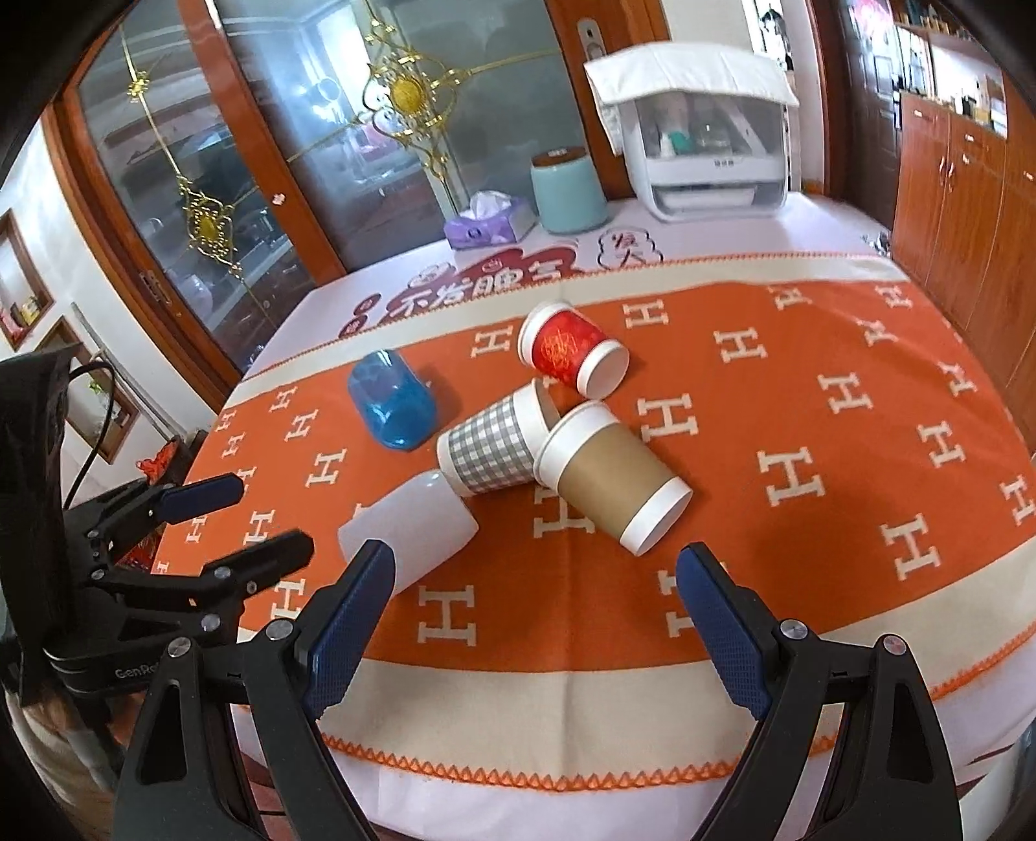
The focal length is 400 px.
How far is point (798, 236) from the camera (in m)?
0.444
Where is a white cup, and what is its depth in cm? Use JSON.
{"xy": [422, 521], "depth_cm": 26.0}
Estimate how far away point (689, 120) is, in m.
0.411
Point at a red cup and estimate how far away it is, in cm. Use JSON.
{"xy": [559, 343], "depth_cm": 32.3}
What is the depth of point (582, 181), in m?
0.515
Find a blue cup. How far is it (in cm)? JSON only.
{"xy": [394, 401], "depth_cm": 34.6}
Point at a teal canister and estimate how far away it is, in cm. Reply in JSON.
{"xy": [566, 185], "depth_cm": 51.7}
